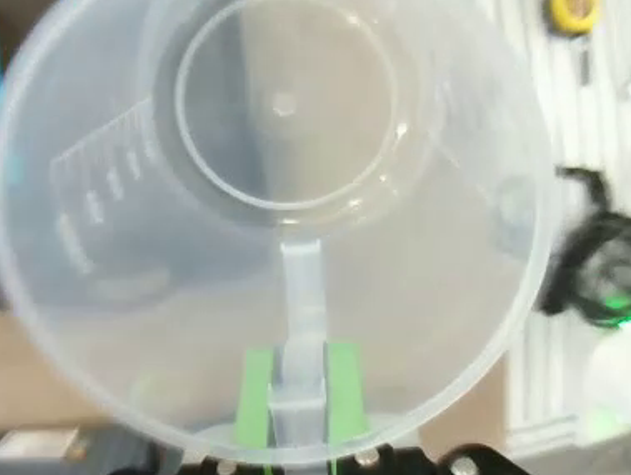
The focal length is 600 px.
1. What is the distance between the camera and the spot at (x=596, y=217)? In inches, please. Format: JSON
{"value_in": 28.6}
2. How far from the camera would you say the spot at (x=616, y=157) is? In inches, please. Format: JSON
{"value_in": 28.1}
3. Given the spot at (x=575, y=219) and the spot at (x=585, y=2), return the one farther from the camera. Format: JSON
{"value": "spot at (x=575, y=219)"}
4. Distance between the spot at (x=575, y=219) and the spot at (x=596, y=217) please
In inches, please. Format: JSON
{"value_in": 1.2}
